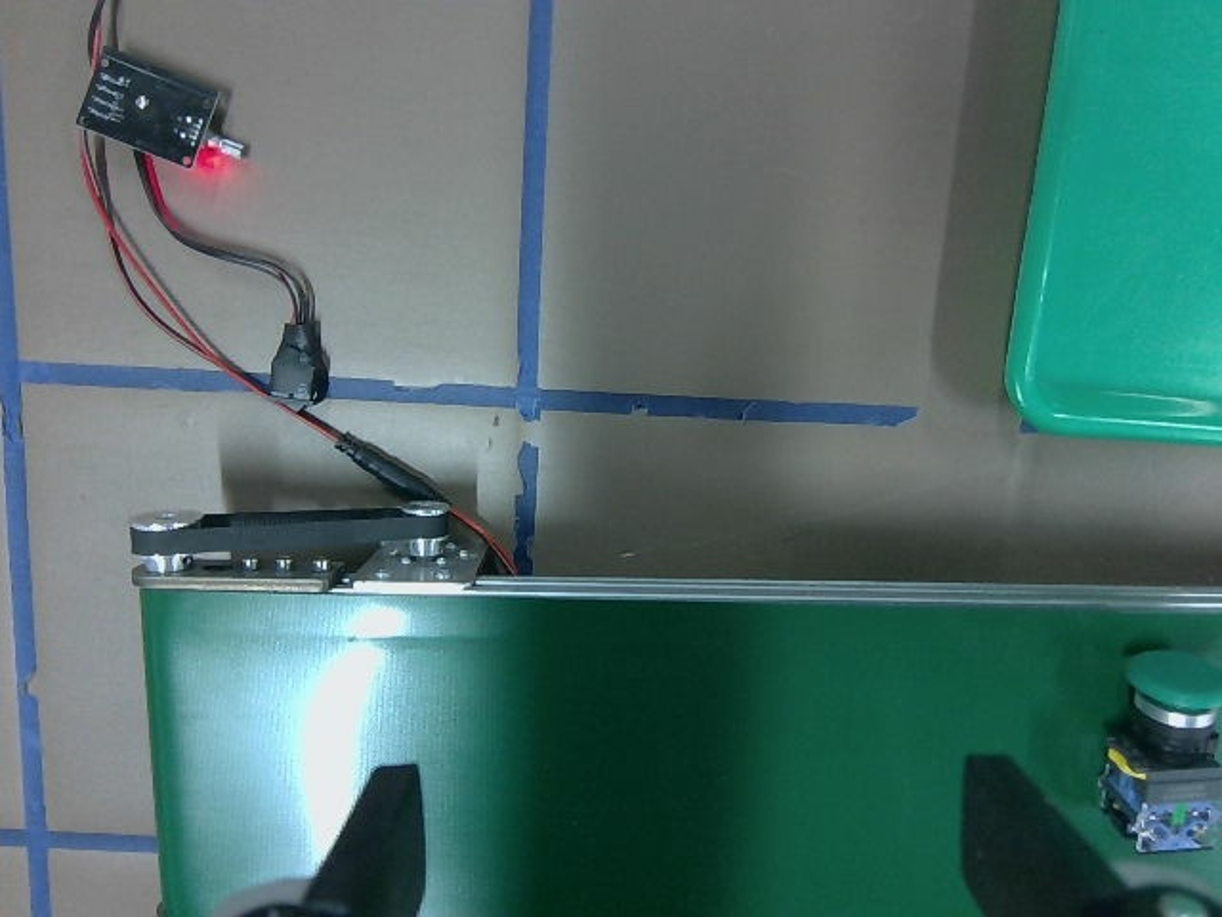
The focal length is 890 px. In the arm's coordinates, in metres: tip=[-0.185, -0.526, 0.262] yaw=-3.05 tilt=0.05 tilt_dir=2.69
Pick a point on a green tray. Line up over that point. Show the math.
Green tray: at (1117, 310)
Spot straight below the gripper: (623, 505)
Gap right in the image ~ 0.235 m
Gap up in the image ~ 0.088 m
Image right, in the arm's axes = (cos(yaw), sin(yaw)) = (cos(-3.05), sin(-3.05)) = (-0.996, -0.091)
Image up, in the arm's axes = (-sin(yaw), cos(yaw)) = (0.091, -0.996)
Move = gap right * image right + gap up * image up = 0.235 * (-0.996, -0.091) + 0.088 * (0.091, -0.996) = (-0.226, -0.109) m
Target = tip + move = (-0.185, -0.526) + (-0.226, -0.109) = (-0.411, -0.635) m
Length of the move = sqrt((-0.226)**2 + (-0.109)**2) = 0.251 m
Lined up to begin with (within 0.02 m)? 0.251 >= 0.02, so no
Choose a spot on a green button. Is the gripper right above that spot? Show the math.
Green button: at (1177, 679)
Spot straight below the gripper: (623, 505)
Gap right in the image ~ 0.220 m
Gap up in the image ~ -0.062 m
Image right, in the arm's axes = (cos(yaw), sin(yaw)) = (cos(-3.05), sin(-3.05)) = (-0.996, -0.091)
Image up, in the arm's axes = (-sin(yaw), cos(yaw)) = (0.091, -0.996)
Move = gap right * image right + gap up * image up = 0.220 * (-0.996, -0.091) + (-0.062) * (0.091, -0.996) = (-0.225, 0.042) m
Target = tip + move = (-0.185, -0.526) + (-0.225, 0.042) = (-0.410, -0.484) m
Length of the move = sqrt((-0.225)**2 + 0.042**2) = 0.229 m
Lined up (within 0.02 m)? 0.229 >= 0.02, so no
